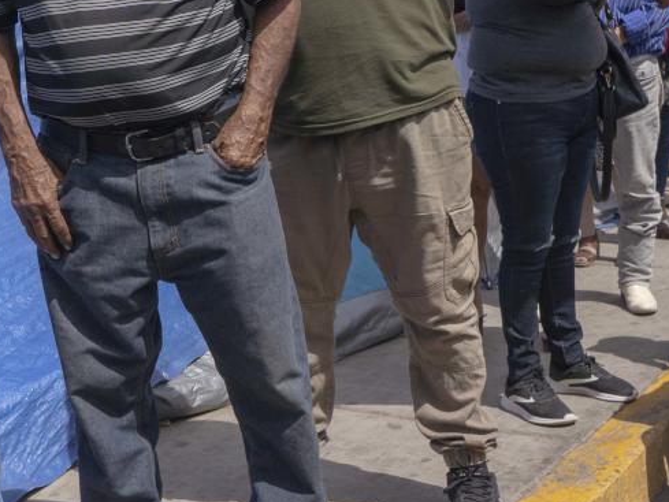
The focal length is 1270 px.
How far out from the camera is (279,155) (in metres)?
3.32

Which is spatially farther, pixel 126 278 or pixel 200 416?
pixel 200 416

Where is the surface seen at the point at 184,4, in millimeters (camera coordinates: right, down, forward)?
(-314, -513, 2628)

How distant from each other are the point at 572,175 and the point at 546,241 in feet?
0.85

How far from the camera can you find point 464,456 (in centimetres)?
338

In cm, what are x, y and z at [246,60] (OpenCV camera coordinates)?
(-19, -42, 281)

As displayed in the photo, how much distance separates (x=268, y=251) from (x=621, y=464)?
168 centimetres

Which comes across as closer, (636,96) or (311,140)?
(311,140)

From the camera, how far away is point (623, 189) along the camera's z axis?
5.97 metres

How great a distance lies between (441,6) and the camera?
3265 millimetres

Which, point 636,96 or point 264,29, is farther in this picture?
point 636,96

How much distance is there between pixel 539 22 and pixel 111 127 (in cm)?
192

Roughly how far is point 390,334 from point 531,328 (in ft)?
3.55

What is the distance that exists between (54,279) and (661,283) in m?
4.15

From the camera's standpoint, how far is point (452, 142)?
3275 millimetres

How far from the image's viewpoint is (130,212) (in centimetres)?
269

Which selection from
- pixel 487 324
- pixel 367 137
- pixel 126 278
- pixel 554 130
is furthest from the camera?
pixel 487 324

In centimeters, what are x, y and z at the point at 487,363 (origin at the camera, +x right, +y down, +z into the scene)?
(60, 44, 502)

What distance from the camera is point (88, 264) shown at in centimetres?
271

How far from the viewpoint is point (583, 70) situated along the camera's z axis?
4173 mm

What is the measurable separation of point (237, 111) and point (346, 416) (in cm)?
189

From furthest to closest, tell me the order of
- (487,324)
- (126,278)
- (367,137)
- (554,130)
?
(487,324), (554,130), (367,137), (126,278)

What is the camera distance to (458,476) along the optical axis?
11.2ft
